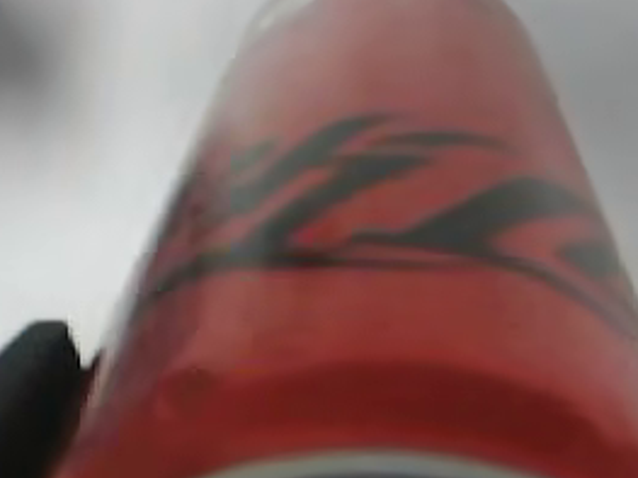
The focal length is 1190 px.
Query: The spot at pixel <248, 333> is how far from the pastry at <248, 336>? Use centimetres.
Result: pastry not found
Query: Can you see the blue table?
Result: nope
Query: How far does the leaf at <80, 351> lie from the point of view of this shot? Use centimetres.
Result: not in the image
